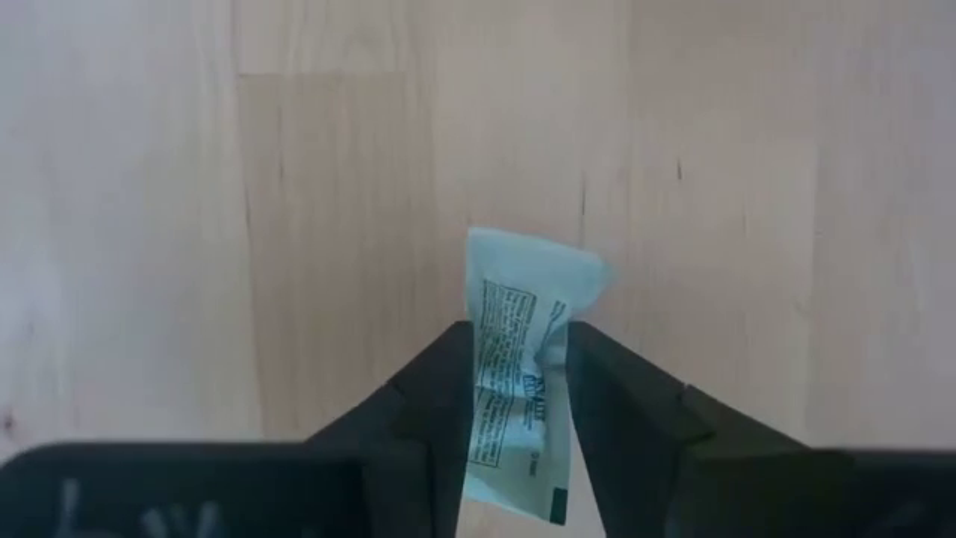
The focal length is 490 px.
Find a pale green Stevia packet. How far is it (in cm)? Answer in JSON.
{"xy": [535, 278], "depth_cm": 11.7}
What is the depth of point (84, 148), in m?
0.117
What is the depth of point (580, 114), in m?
0.116
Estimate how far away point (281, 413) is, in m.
0.123
